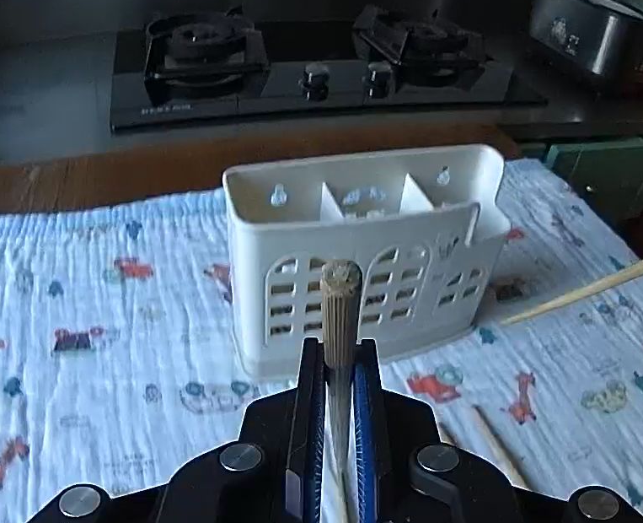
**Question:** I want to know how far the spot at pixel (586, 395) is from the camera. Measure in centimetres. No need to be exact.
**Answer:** 37 cm.

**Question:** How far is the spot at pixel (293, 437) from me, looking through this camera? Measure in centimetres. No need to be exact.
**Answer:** 8 cm.

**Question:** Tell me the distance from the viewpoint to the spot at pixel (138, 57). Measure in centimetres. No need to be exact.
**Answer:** 82 cm.

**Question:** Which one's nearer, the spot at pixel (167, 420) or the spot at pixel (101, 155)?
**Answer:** The spot at pixel (167, 420).

